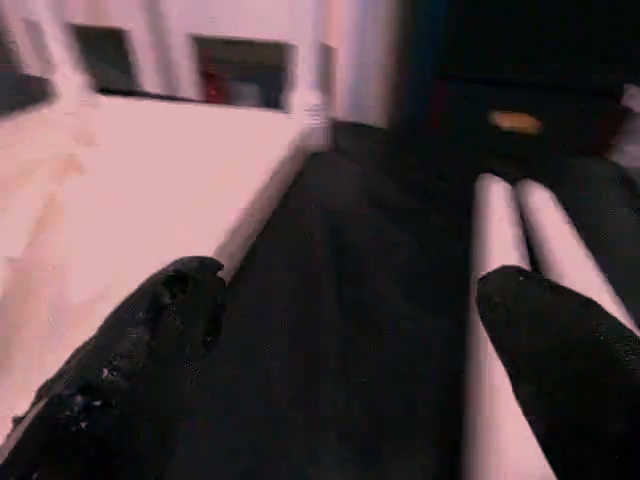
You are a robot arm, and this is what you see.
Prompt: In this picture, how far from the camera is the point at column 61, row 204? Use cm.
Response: 38.2

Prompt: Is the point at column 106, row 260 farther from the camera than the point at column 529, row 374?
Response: Yes.

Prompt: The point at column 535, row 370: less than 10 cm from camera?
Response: Yes.

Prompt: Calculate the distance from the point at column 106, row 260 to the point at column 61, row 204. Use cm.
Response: 12.2

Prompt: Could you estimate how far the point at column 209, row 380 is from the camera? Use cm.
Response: 22.9

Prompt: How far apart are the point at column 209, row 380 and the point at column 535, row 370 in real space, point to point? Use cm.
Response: 19.5

